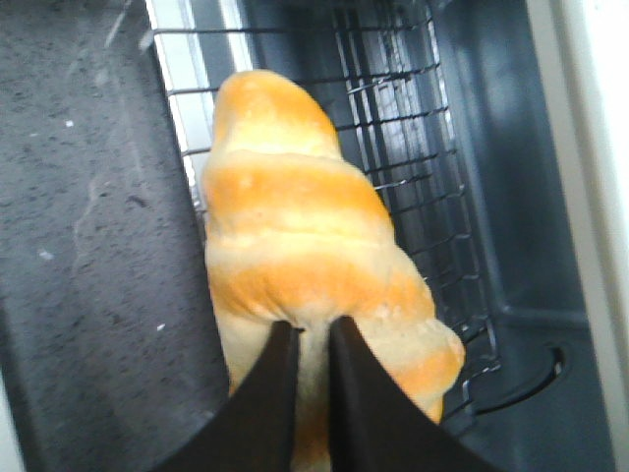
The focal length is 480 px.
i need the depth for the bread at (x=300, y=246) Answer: About 11.5 cm.
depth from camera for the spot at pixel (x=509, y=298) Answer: About 40.4 cm.
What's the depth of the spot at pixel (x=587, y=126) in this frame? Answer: About 12.8 cm.
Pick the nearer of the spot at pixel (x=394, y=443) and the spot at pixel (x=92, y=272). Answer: The spot at pixel (x=394, y=443).
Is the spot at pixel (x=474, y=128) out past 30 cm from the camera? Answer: Yep.
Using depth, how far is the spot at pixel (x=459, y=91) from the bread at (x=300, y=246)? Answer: About 31.1 cm.
